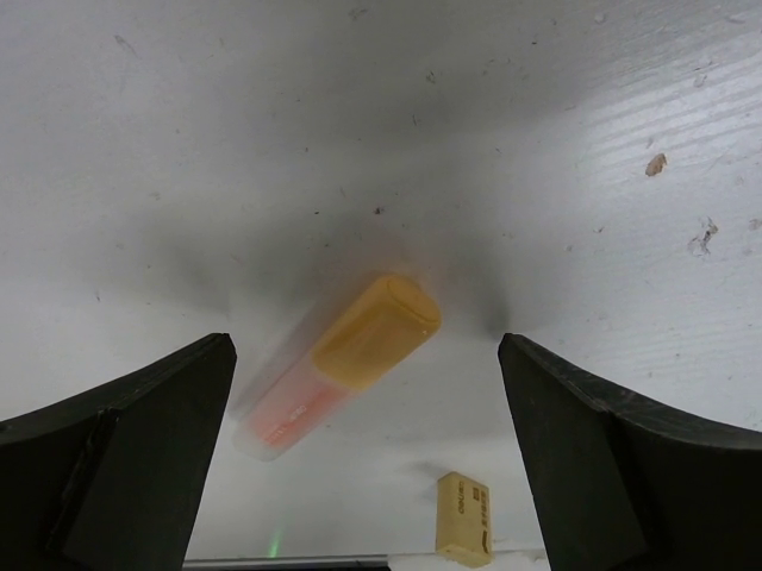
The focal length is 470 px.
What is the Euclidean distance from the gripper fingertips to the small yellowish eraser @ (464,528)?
4.0in
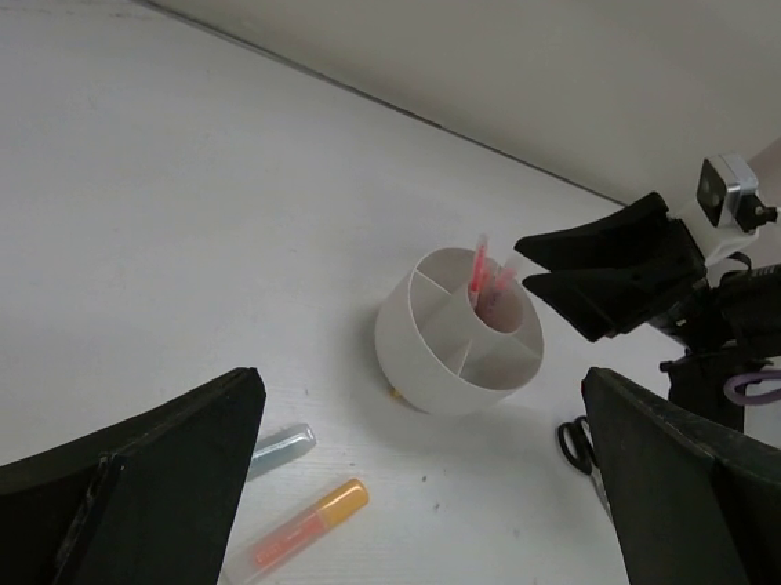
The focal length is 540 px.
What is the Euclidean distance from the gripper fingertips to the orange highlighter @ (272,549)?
11.9in
